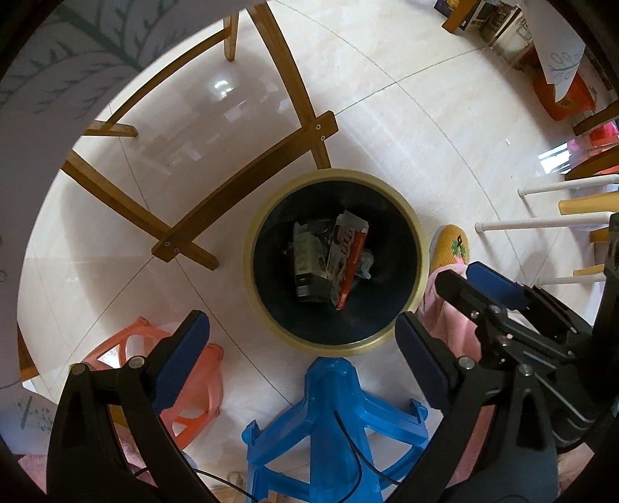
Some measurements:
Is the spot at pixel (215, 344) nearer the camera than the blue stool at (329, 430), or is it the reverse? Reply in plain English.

The blue stool at (329, 430), I think.

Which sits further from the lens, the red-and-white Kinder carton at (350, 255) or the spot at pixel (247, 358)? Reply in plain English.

Probably the spot at pixel (247, 358).

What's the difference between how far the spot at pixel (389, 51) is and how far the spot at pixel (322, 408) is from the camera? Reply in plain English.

Approximately 22.7 cm.

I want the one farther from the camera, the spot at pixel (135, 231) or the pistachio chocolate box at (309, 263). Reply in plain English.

Probably the spot at pixel (135, 231).

